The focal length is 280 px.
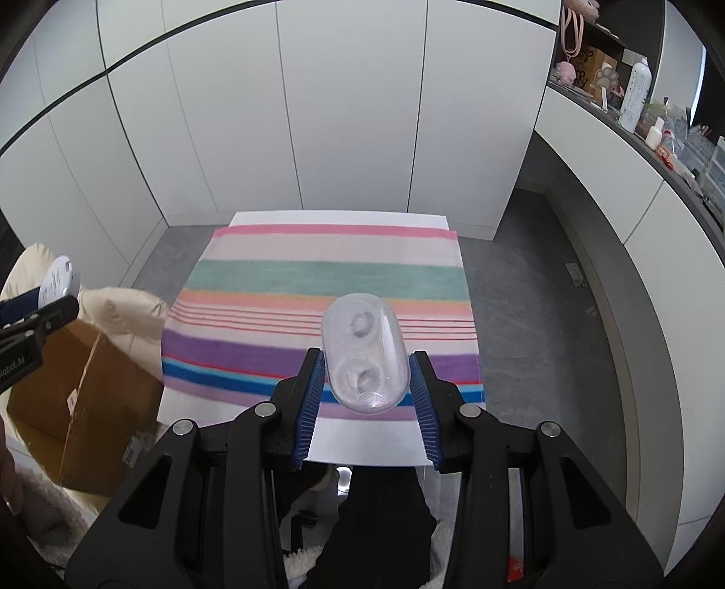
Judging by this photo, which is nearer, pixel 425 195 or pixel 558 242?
pixel 425 195

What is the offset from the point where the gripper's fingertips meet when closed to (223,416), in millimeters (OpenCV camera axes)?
(-229, 175, 249)

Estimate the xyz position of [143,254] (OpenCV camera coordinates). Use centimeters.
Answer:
(-121.2, -17.5, 118.2)

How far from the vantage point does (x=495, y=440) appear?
0.061m

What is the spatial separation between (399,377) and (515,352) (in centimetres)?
98.1

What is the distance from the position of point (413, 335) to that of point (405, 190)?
2.615 ft

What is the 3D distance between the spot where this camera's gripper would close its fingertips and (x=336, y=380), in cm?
1.7

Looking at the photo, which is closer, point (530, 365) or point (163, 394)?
point (163, 394)

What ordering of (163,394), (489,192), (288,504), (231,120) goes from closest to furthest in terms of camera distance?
(163,394) → (288,504) → (231,120) → (489,192)

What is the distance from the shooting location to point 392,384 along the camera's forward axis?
5.10 inches

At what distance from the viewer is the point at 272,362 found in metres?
0.440

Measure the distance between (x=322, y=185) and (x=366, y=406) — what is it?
3.675 feet

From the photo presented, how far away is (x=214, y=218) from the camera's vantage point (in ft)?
4.280

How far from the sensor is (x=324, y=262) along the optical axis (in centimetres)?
56.9

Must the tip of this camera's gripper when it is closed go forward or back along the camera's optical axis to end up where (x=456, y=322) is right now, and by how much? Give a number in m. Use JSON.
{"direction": "forward", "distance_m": 0.356}

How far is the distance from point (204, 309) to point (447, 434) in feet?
1.797

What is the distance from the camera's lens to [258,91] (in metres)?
0.776

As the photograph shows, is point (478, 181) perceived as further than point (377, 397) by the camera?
Yes

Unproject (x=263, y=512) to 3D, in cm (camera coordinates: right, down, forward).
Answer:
(-2.1, 4.7, 4.1)

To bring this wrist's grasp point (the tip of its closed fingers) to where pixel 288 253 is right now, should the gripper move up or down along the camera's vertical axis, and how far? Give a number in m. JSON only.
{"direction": "up", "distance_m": 0.107}

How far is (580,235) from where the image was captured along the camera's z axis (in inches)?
47.29

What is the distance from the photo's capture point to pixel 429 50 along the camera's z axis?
24.68 inches

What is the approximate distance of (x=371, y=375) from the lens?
0.433 ft

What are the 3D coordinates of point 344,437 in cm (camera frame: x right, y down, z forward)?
(-2.9, 22.4, 37.1)

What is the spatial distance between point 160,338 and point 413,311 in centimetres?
53.2

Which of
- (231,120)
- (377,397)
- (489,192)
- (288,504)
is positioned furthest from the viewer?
(489,192)

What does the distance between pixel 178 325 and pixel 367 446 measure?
42.1 centimetres
